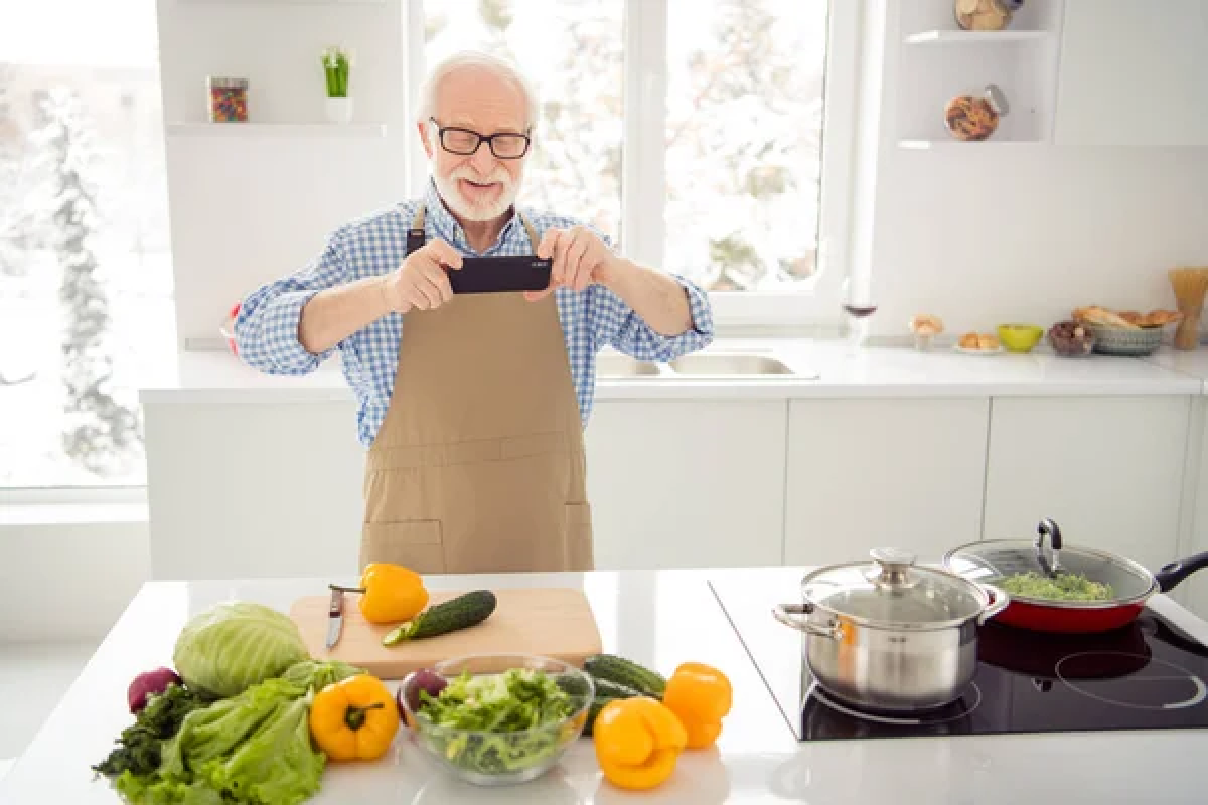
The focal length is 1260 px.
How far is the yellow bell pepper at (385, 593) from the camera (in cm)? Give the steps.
Opposite edges: (331, 588), (426, 588)
Real span ≈ 12.3 cm
Apparent span = 426 - 331 = 95 px
Depth = focal length * real span / apparent span = 1260 * 12.3 / 95 = 163.1 cm
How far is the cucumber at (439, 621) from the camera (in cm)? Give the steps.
Opposite edges: (382, 641), (497, 599)
Real span ≈ 15.5 cm
Apparent span = sqrt((497 - 382)^2 + (641 - 599)^2) = 122 px
Depth = focal length * real span / apparent span = 1260 * 15.5 / 122 = 160.1 cm
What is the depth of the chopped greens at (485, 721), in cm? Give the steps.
Opposite edges: (407, 721), (592, 699)
Real span ≈ 18.6 cm
Apparent span = sqrt((592 - 407)^2 + (721 - 699)^2) = 186 px
Depth = focal length * real span / apparent span = 1260 * 18.6 / 186 = 126.0 cm
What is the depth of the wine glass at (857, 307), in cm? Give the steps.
Opposite edges: (861, 275), (857, 348)
Real span ≈ 21.7 cm
Apparent span = sqrt((861 - 857)^2 + (348 - 275)^2) = 73 px
Depth = focal length * real span / apparent span = 1260 * 21.7 / 73 = 374.5 cm
